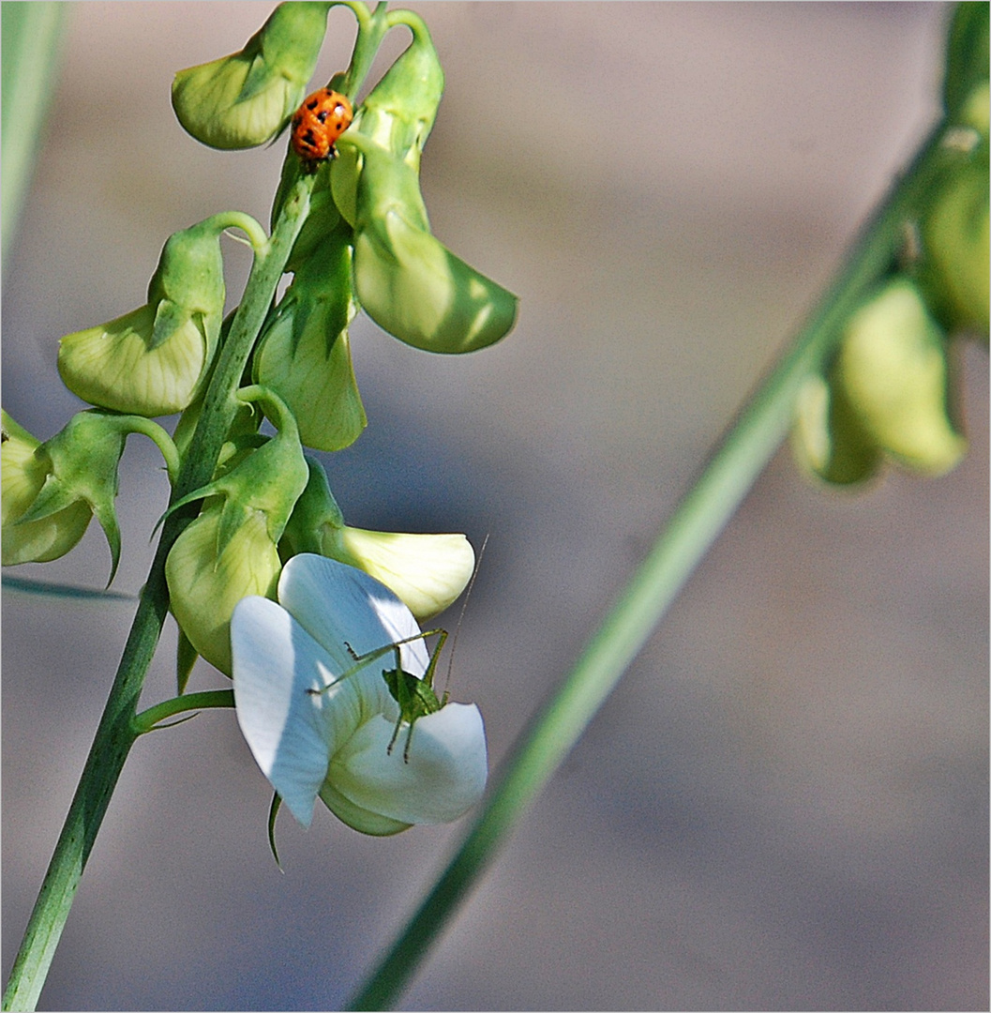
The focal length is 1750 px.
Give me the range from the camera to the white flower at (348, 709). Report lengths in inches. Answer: It's roughly 6.4 in from the lens.
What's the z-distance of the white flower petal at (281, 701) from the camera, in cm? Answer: Roughly 15.2 cm from the viewpoint.
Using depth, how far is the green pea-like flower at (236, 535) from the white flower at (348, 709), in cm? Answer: That's roughly 2.0 cm.
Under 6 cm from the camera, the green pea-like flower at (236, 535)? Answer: nope
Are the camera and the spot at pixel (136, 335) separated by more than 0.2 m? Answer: nope
